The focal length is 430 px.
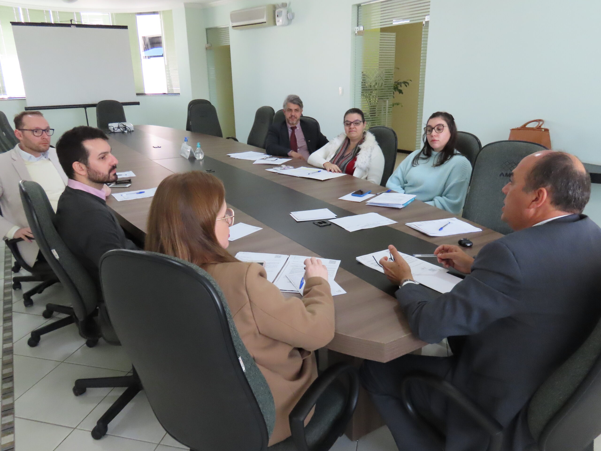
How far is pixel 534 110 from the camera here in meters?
3.80

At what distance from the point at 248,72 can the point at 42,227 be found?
21.7ft

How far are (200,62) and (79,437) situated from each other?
26.0 ft

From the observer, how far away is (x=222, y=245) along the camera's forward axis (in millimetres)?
1159

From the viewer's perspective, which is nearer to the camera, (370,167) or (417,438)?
(417,438)

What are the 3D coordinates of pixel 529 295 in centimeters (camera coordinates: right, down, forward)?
(56, 17, 104)

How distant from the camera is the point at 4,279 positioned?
126 inches

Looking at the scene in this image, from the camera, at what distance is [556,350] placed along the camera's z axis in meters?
1.06

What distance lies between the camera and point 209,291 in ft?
2.43

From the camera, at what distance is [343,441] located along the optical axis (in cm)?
171

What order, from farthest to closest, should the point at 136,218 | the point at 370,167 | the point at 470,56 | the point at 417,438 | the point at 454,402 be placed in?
the point at 470,56 → the point at 370,167 → the point at 136,218 → the point at 417,438 → the point at 454,402

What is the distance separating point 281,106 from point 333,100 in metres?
1.29

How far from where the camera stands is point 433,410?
50.9 inches

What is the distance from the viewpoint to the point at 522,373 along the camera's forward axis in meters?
1.11

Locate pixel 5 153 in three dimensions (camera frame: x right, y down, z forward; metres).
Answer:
(-1.92, -0.46, 2.76)

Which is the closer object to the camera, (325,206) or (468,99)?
(325,206)

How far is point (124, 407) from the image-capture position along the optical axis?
1909mm

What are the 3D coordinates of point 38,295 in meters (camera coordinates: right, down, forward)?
(-1.81, 0.48, 2.94)

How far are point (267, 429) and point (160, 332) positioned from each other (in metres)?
0.34

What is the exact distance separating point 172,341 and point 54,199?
2.59 meters

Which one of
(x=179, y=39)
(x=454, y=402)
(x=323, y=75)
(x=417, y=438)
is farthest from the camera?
(x=179, y=39)

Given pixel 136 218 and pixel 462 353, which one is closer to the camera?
pixel 462 353

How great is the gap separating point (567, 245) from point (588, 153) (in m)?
3.04
